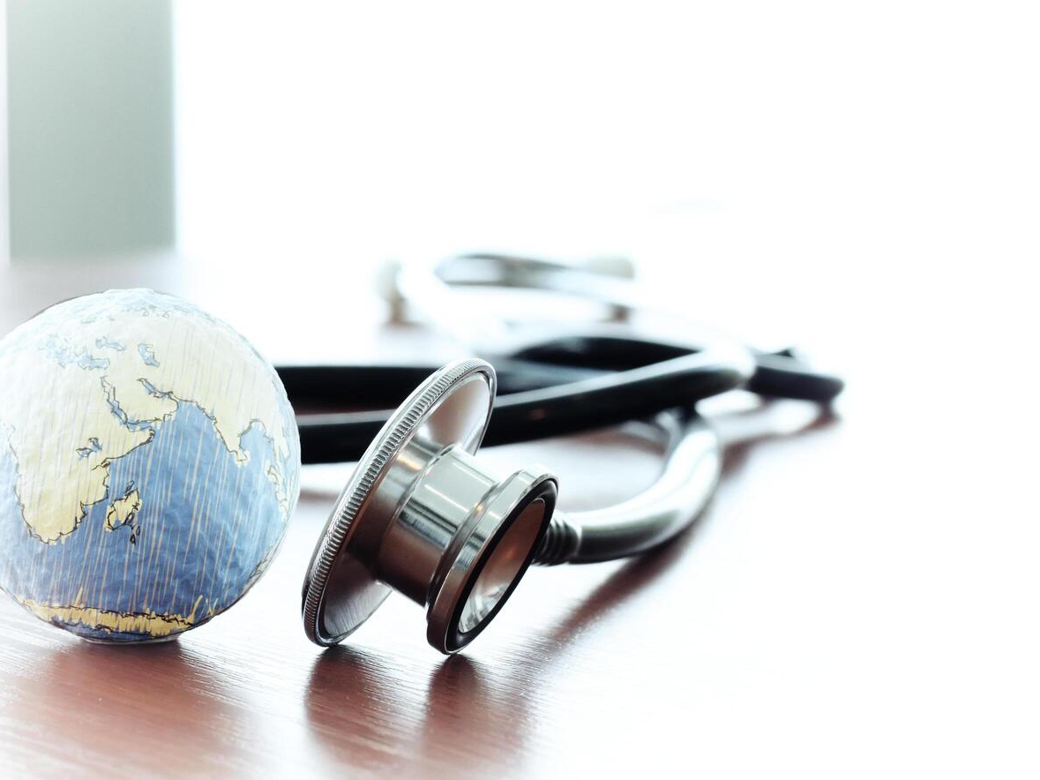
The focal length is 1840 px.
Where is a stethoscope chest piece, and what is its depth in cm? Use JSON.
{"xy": [430, 518], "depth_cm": 26.5}
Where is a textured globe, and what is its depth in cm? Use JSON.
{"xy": [126, 467], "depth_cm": 26.1}
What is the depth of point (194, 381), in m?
0.268
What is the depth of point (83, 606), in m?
0.267
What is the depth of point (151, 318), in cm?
27.4
